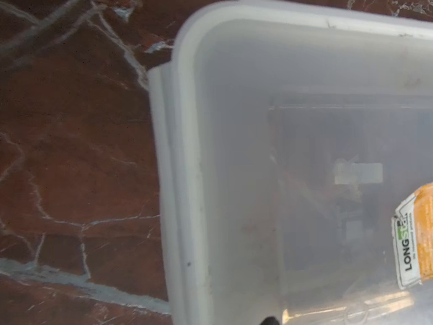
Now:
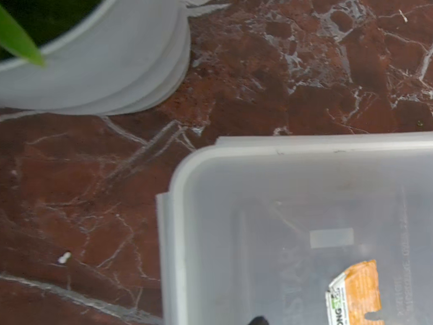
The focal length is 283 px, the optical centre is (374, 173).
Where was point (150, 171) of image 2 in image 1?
[47, 65]
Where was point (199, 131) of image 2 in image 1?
[126, 15]
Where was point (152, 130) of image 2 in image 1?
[47, 3]
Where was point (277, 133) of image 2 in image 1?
hidden
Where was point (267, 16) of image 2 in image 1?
out of view
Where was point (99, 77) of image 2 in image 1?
out of view
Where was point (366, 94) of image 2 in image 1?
out of view
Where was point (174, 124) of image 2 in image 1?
out of view
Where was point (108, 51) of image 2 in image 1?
out of view
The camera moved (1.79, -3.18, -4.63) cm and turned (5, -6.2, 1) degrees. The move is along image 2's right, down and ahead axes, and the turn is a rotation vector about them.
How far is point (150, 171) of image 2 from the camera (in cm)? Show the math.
Match in image 1: (47, 65)
Lens distortion: small, but non-square pixels can throw off triangulation
Depth by eye ≈ 20.2 cm
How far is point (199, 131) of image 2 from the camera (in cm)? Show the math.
Match in image 1: (126, 15)
Lens distortion: small, but non-square pixels can throw off triangulation
Depth by eye ≈ 21.2 cm
